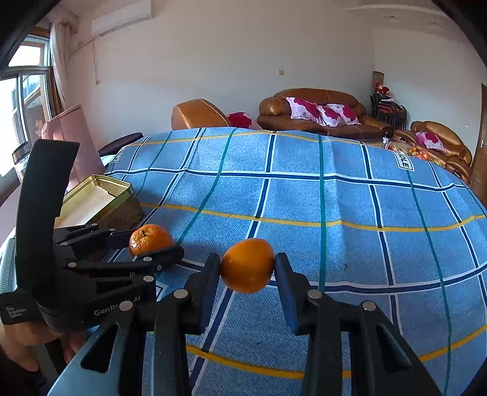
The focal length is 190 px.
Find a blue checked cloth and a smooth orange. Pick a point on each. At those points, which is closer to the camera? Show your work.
Blue checked cloth: pixel (218, 187), depth ≈ 27.2 cm
Smooth orange: pixel (247, 264), depth ≈ 11.0 cm
Depths: 11.0 < 27.2
Answer: smooth orange
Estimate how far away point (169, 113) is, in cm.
203.8
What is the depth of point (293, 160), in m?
0.262
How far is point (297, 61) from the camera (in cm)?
209.1
